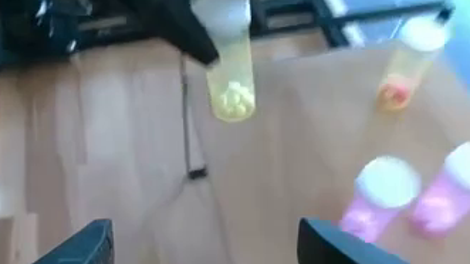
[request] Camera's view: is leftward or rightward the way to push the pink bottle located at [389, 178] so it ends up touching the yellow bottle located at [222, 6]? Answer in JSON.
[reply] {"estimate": "leftward"}
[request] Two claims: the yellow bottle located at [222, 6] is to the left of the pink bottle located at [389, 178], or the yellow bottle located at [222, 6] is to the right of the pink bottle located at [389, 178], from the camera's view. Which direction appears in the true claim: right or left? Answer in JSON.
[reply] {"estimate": "left"}
